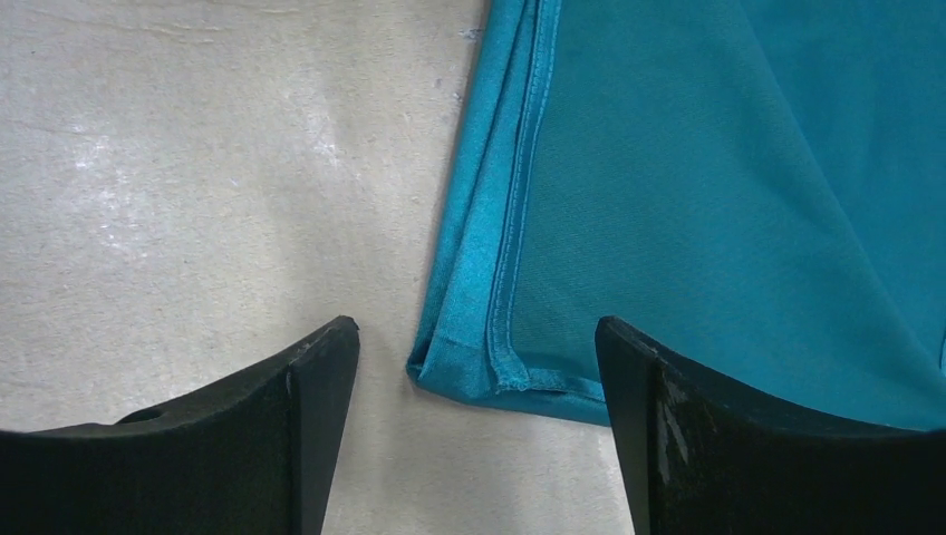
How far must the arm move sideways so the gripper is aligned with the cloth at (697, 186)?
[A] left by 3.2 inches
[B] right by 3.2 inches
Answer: [B]
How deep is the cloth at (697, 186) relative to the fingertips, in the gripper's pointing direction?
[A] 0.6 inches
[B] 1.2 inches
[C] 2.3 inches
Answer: [C]
